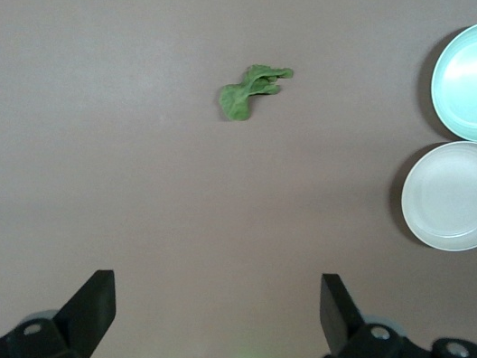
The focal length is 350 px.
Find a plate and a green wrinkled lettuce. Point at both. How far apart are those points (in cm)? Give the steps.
Plate: pixel (461, 190), depth ≈ 62.1 cm
Green wrinkled lettuce: pixel (260, 78), depth ≈ 58.8 cm
Offset in the image plane ≈ 40.8 cm
Depth offset = 62.1 − 58.8 = 3.3 cm
Straight-line distance = √(offset in the image plane² + depth offset²) = √(40.8² + 3.3²) = 40.9 cm
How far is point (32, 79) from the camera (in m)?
0.617
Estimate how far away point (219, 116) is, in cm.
61.9
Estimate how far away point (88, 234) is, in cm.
66.1
